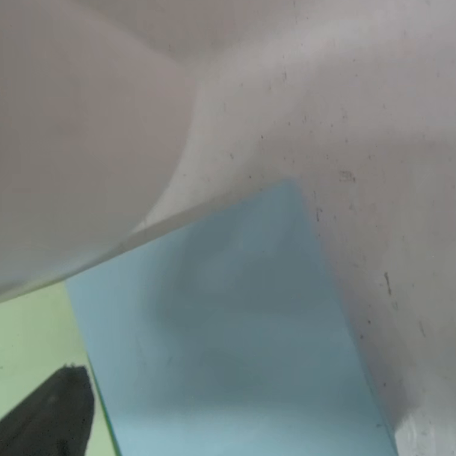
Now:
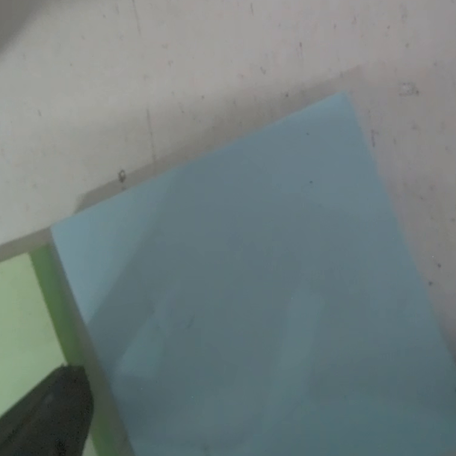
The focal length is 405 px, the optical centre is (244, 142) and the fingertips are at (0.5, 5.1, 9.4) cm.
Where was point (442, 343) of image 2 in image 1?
[367, 389]
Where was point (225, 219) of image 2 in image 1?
[199, 274]
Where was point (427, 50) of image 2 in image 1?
[362, 145]
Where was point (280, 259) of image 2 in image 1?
[240, 308]
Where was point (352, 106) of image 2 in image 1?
[300, 189]
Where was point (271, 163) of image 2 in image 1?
[234, 232]
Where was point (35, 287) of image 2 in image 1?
[68, 309]
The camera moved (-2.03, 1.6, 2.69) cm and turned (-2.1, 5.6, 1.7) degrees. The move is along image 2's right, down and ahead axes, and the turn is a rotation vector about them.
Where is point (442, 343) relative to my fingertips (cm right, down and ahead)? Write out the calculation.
In image 1: (367, 389)
Lens distortion: small
With the camera's turn undone = (367, 389) rotated by (2.1, -5.6, -1.7) degrees = (329, 360)
Disparity in x = 329 − 442 = -113 px
Pixels from centre = 329 − 244 = 85 px
Depth = (focal length × move right − pixels from centre × move ahead) ÷ disparity = (405 × (-2.03) − 85 × 2.69) ÷ (-113) = (-822.15 − 228.65) ÷ (-113) = -1050.8 ÷ (-113) = 9.3 cm
Right of the camera ≈ 4.5 cm
Down from the camera ≈ 4.3 cm
Offset = (right, down, depth) − fingertips = (4.5, 4.3, 9.3) − (0.5, 5.1, 9.4) = (4.0, -0.8, -0.1) cm
Between the fingers? maybe
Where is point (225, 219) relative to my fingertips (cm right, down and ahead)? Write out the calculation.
In image 1: (199, 274)
Lens distortion: small
With the camera's turn undone = (199, 274) rotated by (2.1, -5.6, -1.7) degrees = (163, 261)
Disparity in x = 163 − 225 = -62 px
Pixels from centre = 163 − 244 = -81 px
Depth = (focal length × move right − pixels from centre × move ahead) ÷ disparity = (405 × (-2.03) − (-81) × 2.69) ÷ (-62) = (-822.15 − (-217.89)) ÷ (-62) = -604.26 ÷ (-62) = 9.7 cm
Right of the camera ≈ -0.5 cm
Down from the camera ≈ 1.7 cm
Offset = (right, down, depth) − fingertips = (-0.5, 1.7, 9.7) − (0.5, 5.1, 9.4) = (-1.0, -3.4, 0.3) cm
Between the fingers? no
